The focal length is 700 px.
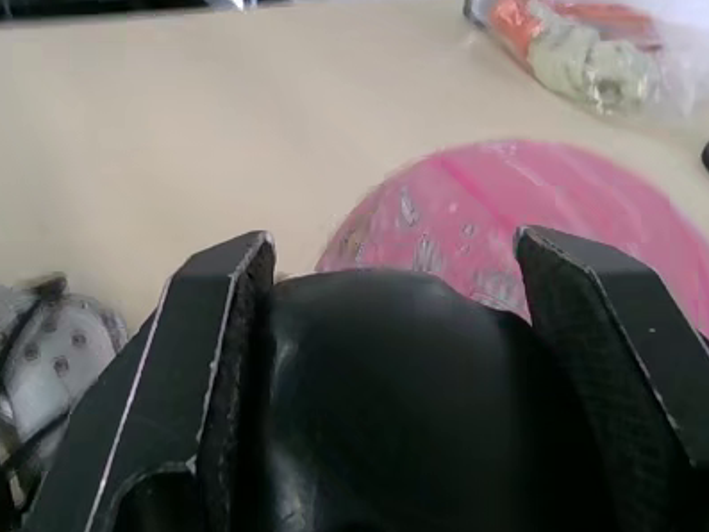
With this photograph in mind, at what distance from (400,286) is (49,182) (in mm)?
489

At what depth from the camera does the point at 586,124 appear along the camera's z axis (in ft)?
2.190

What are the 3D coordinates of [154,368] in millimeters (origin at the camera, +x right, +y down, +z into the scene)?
(-19, 10, 67)

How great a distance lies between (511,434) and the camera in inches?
2.84

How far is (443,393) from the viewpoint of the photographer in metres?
0.074

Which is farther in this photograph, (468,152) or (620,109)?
(620,109)

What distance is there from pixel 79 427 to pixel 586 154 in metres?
0.247

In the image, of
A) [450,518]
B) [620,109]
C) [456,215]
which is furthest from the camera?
[620,109]

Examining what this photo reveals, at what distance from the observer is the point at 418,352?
7.7cm

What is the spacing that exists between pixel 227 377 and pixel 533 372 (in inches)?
1.34

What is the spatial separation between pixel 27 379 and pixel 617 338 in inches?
9.63

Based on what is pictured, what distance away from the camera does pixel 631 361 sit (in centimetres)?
6.7

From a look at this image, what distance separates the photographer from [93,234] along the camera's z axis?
468mm

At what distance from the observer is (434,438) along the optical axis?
0.070 m

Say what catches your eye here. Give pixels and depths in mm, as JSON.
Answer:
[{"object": "black T-handle", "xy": [422, 450], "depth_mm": 69}]

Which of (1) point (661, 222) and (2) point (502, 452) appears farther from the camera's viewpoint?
(1) point (661, 222)

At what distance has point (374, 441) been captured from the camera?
0.069m

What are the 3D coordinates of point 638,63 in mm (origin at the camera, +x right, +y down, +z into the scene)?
(275, -196, 666)
